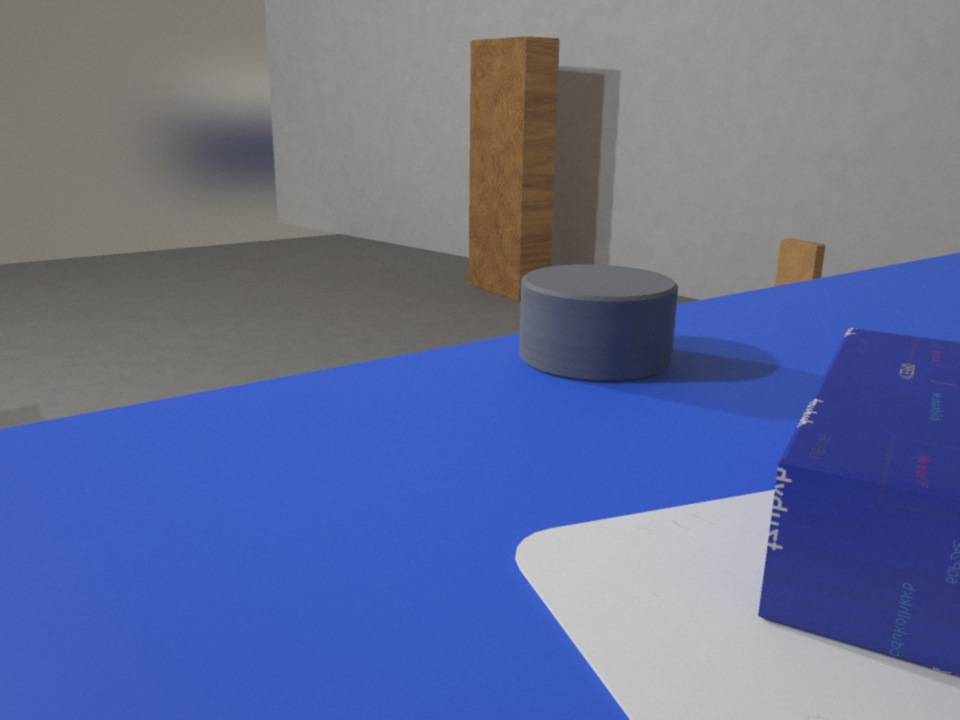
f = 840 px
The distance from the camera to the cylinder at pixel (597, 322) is 0.23 meters.
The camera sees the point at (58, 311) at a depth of 3.10 meters.
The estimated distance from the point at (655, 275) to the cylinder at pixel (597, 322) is 0.04 meters.
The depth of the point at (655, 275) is 0.25 meters.
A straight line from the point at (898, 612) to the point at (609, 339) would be 0.12 meters long.
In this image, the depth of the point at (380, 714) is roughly 0.11 meters.
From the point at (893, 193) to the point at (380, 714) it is 3.14 meters.
